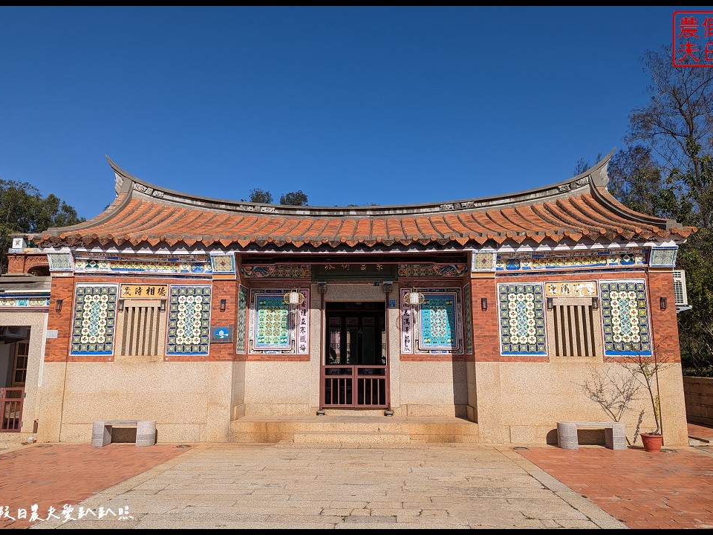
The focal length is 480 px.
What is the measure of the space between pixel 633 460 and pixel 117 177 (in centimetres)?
1146

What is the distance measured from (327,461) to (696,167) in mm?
16849

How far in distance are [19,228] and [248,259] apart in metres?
27.9

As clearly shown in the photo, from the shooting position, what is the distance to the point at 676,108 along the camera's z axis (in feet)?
63.5

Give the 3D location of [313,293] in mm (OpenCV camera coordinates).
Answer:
(-890, 534, 9953)

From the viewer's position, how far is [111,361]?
8676 millimetres

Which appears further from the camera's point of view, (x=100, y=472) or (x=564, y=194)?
(x=564, y=194)

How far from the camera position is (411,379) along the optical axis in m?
9.57

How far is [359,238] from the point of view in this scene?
8.57 metres

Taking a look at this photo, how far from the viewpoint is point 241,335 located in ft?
30.8

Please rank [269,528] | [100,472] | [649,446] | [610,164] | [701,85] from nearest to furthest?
[269,528]
[100,472]
[649,446]
[701,85]
[610,164]

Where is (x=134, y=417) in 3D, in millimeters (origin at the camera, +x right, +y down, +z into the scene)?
(-3943, 2675, 8516)

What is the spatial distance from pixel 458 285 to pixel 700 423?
20.3 feet

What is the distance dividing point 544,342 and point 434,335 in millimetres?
2136

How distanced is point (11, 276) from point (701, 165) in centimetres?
1953

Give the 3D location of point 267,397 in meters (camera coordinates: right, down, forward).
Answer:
(-1.79, 2.62, 9.62)

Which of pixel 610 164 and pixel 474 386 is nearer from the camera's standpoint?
pixel 474 386

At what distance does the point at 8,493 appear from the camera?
541 centimetres

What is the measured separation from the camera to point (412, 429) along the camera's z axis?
8360 millimetres

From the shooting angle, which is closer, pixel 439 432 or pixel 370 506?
pixel 370 506

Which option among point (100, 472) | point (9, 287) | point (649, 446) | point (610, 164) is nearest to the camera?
point (100, 472)

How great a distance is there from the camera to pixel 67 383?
855 cm

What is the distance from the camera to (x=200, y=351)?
872cm
